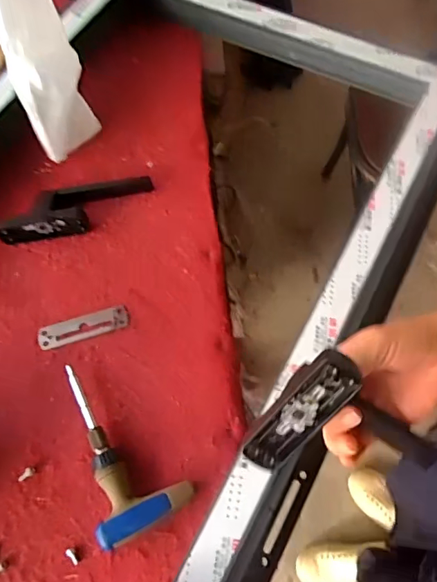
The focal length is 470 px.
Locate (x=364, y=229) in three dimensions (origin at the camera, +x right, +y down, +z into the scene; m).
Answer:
(0.155, -0.065, 0.487)

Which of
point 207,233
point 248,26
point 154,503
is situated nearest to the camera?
point 154,503

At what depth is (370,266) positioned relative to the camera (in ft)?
1.53

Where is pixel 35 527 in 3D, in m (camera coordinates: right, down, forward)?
(-0.170, 0.223, 0.454)

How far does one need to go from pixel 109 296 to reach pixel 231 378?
0.17 m

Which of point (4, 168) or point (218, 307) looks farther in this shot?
point (4, 168)

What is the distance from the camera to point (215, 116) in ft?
6.34

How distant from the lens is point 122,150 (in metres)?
0.65

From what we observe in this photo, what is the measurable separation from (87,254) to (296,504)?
0.37m

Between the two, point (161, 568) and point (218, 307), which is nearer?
point (161, 568)

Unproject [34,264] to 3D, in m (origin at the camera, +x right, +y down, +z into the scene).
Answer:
(-0.214, -0.030, 0.586)

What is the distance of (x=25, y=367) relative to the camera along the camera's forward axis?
1.736ft

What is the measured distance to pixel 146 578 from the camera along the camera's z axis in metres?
0.42

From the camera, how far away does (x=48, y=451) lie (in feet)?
1.58

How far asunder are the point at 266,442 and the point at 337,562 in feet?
3.00

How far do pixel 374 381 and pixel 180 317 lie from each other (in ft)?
0.83

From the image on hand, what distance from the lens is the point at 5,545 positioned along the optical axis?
0.45 m

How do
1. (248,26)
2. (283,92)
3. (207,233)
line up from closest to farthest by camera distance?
(207,233), (248,26), (283,92)

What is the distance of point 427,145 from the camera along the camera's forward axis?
523 mm

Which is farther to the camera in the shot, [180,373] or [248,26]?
[248,26]

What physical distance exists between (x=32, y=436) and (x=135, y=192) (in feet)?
1.01

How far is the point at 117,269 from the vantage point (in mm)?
564

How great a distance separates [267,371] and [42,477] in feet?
3.01
